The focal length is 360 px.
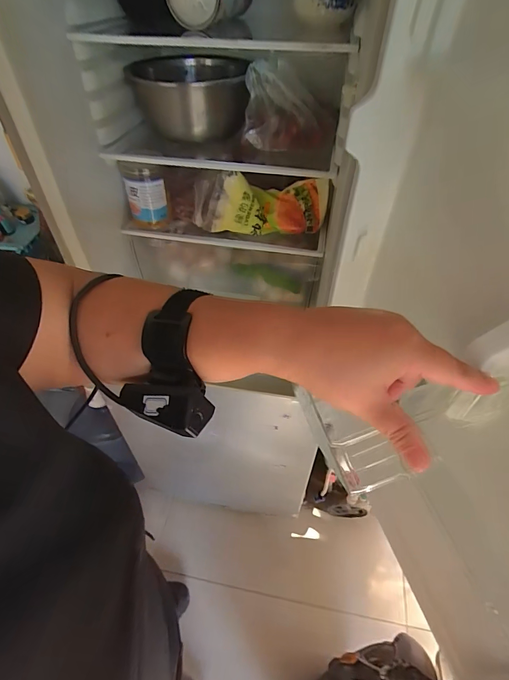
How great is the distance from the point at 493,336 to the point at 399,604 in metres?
1.209

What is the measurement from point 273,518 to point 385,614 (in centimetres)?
42.4

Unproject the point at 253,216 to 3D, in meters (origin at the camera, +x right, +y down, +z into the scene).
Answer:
(-0.002, -0.242, 0.711)

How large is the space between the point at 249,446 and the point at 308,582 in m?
0.598

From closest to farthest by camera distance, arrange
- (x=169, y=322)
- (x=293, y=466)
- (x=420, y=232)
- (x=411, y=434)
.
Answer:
(x=411, y=434)
(x=169, y=322)
(x=420, y=232)
(x=293, y=466)

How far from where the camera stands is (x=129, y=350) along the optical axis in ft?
0.912

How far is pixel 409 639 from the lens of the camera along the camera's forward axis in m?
0.850

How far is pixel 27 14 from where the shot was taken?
18.43 inches

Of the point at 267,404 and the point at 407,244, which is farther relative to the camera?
the point at 267,404

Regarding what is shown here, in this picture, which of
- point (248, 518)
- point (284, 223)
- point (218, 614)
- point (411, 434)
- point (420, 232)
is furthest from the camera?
point (248, 518)

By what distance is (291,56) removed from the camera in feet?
1.822

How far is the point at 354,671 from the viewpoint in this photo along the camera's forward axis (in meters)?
0.786

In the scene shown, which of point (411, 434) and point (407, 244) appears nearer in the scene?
point (411, 434)

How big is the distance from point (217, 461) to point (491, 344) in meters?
0.851

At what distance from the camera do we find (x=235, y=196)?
2.262 feet

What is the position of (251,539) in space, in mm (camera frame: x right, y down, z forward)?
(-12, 678, 1223)

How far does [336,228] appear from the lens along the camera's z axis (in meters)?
0.655

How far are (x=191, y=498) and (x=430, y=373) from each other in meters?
1.167

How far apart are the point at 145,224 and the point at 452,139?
551 mm

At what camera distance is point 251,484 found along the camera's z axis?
41.24 inches

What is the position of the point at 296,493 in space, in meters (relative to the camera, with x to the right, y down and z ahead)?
(0.119, 0.436, 1.023)

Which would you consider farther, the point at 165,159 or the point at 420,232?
the point at 165,159

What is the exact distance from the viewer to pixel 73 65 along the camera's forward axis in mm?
538
